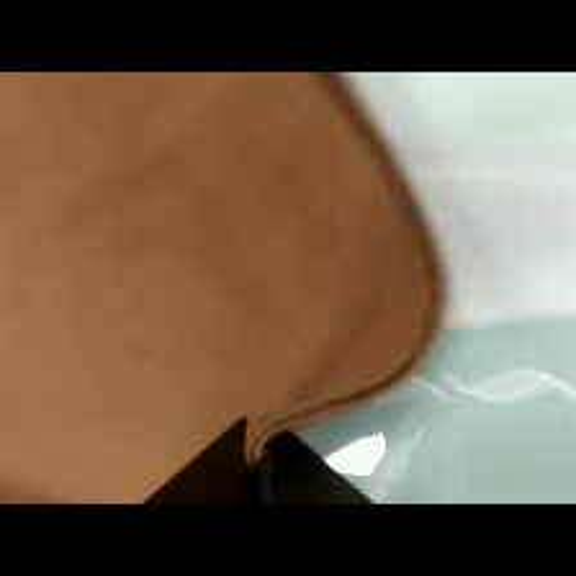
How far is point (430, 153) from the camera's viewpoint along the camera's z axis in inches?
6.10

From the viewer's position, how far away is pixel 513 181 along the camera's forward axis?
0.148m

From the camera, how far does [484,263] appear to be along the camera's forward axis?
0.162m

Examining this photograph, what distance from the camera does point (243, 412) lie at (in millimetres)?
221

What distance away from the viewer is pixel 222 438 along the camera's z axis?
176 mm
